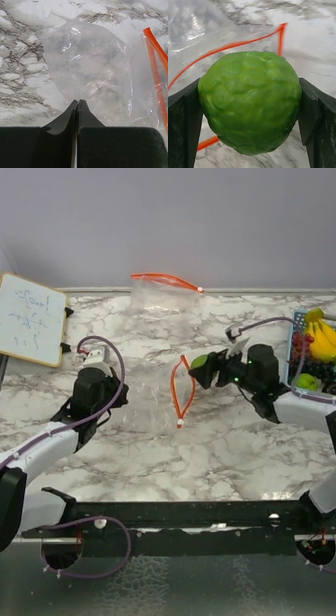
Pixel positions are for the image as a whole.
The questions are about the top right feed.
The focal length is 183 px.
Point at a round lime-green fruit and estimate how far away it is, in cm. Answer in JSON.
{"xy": [249, 102], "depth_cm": 9.8}
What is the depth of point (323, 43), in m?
0.26
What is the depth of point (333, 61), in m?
0.25
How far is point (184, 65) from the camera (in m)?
0.34
